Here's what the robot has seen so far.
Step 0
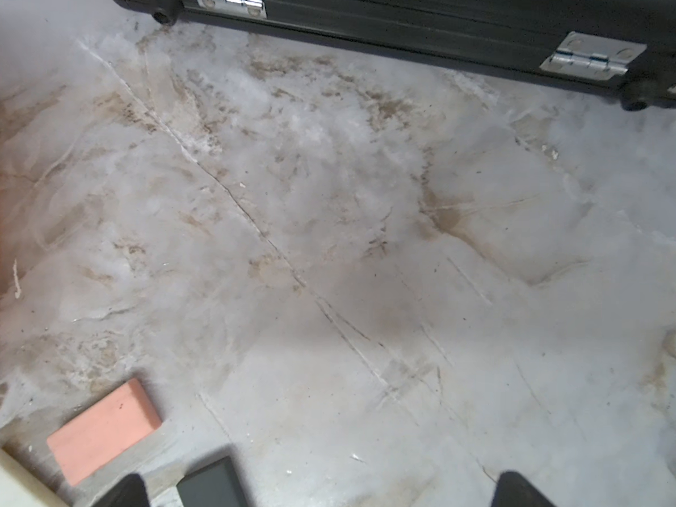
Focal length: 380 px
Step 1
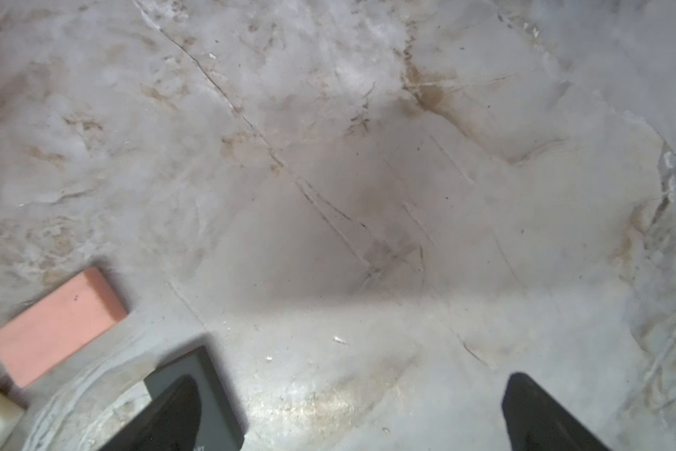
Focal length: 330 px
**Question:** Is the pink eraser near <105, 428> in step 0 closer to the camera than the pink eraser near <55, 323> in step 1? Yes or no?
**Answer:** no

